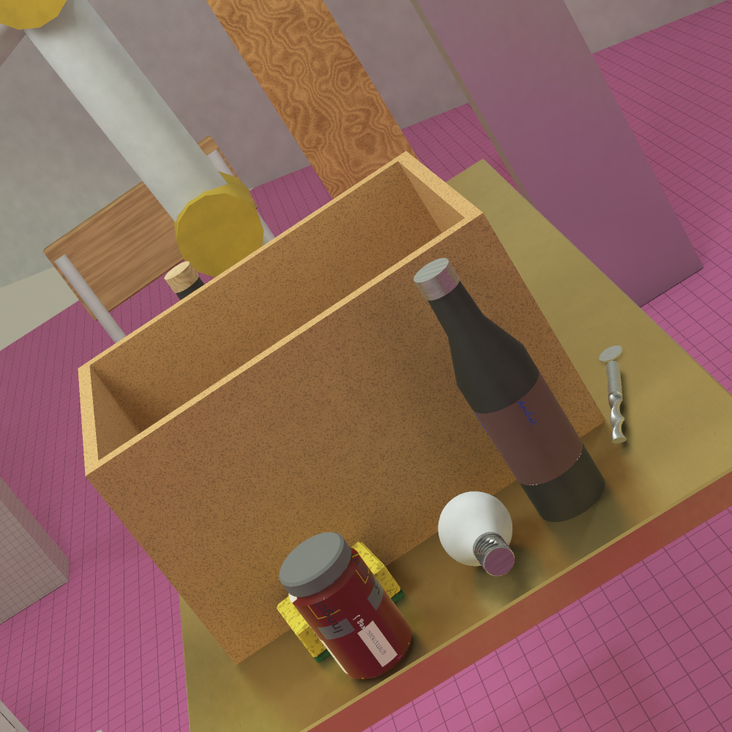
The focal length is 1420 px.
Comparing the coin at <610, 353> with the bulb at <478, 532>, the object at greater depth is the coin.
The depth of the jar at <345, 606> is 41.6 inches.
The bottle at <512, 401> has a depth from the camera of 42.4 inches.
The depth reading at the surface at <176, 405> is 54.7 inches.
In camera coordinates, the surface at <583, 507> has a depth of 44.1 inches.
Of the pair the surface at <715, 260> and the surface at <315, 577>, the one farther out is the surface at <715, 260>.
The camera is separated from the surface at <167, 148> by 63.5 inches.
